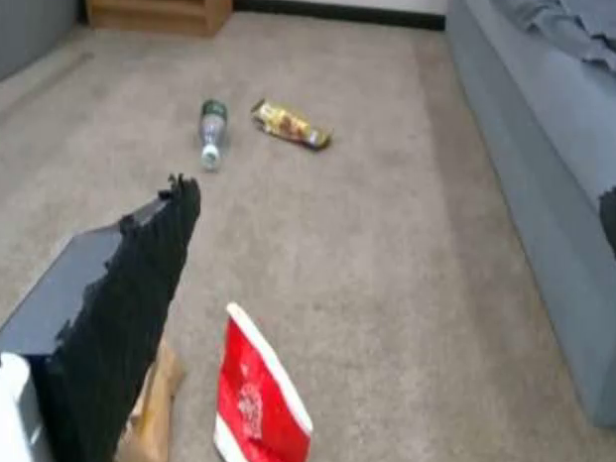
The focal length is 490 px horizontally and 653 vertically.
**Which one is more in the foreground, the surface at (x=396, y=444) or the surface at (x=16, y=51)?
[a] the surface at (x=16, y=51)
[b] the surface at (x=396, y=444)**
[b] the surface at (x=396, y=444)

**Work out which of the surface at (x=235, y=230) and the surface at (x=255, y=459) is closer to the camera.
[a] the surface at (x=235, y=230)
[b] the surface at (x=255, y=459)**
[b] the surface at (x=255, y=459)

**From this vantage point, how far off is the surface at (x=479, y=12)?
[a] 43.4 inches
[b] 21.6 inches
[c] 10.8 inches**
[a] 43.4 inches

